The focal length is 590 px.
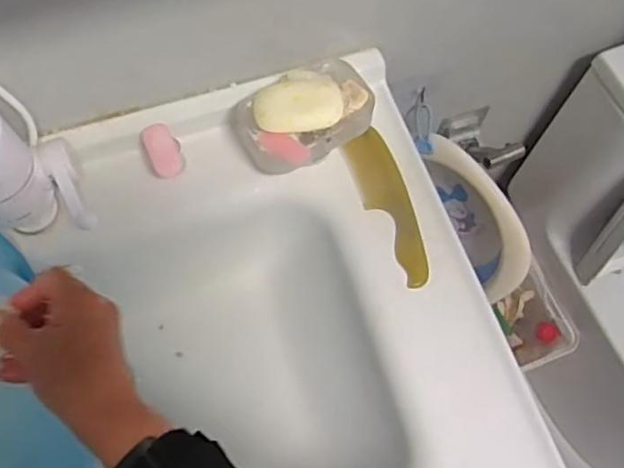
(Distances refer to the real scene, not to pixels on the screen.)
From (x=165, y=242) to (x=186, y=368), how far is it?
15.1cm

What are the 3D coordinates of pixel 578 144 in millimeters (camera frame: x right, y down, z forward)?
(407, -140, 920)

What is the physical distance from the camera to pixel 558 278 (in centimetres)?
107.5

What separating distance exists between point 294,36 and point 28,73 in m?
0.254

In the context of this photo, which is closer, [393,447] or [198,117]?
[393,447]

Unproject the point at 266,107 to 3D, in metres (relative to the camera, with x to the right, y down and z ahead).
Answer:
(-0.045, -0.125, 0.573)

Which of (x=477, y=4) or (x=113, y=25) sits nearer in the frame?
(x=113, y=25)

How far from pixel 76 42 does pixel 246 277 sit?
307 mm

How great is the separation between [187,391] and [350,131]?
359mm

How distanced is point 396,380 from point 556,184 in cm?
60.0

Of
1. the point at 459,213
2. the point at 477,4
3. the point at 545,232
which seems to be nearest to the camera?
the point at 477,4

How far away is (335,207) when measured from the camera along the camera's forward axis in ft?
2.013

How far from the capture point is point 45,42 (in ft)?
1.641

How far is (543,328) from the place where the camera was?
112.8 cm

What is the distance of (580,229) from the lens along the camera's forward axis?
98.5cm

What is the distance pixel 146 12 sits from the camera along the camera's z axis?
1.689 ft

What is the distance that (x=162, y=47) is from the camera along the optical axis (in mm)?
556

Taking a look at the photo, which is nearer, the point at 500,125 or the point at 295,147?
the point at 295,147

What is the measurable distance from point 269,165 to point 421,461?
12.09 inches

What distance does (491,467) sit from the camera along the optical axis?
0.533m

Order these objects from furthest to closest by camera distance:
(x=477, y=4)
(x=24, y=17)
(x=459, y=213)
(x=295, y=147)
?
(x=459, y=213) → (x=477, y=4) → (x=295, y=147) → (x=24, y=17)

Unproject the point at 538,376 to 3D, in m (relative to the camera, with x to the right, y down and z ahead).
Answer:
(0.463, 0.290, 1.256)

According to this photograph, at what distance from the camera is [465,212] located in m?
0.945
